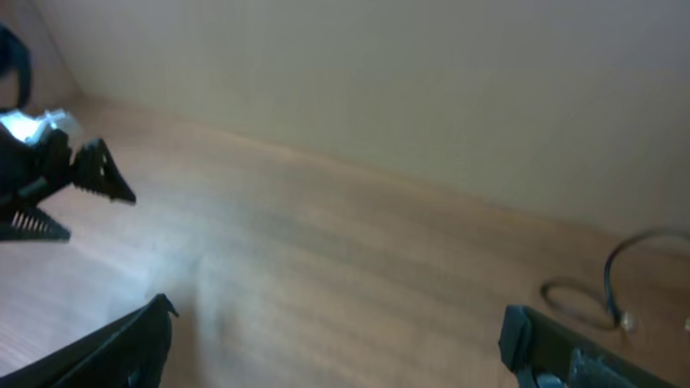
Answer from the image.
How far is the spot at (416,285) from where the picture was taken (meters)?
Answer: 0.506 m
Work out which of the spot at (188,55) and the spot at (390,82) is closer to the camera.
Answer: the spot at (390,82)
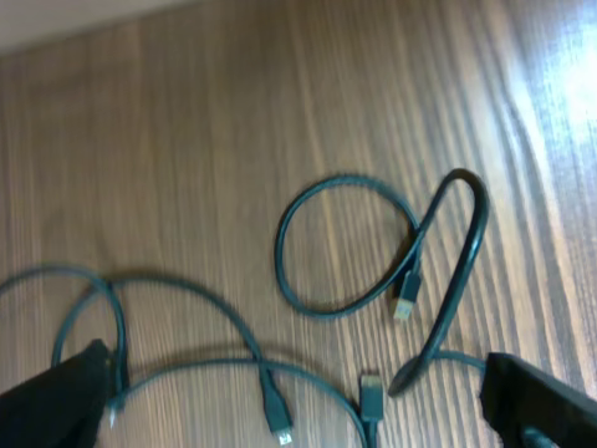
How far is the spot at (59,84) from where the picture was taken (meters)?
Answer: 0.318 m
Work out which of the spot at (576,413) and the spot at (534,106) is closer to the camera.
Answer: the spot at (576,413)
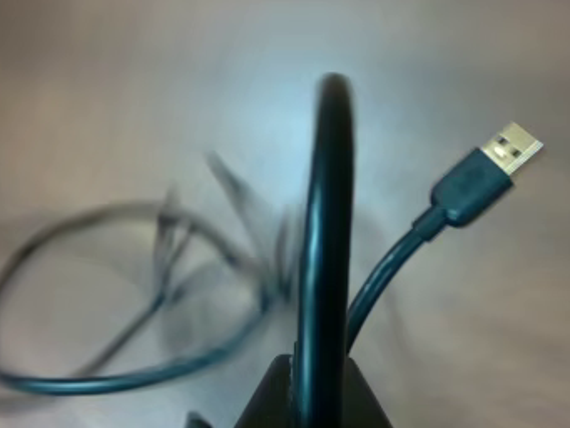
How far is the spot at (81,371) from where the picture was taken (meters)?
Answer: 0.479 m
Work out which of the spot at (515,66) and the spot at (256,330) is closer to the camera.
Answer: the spot at (515,66)
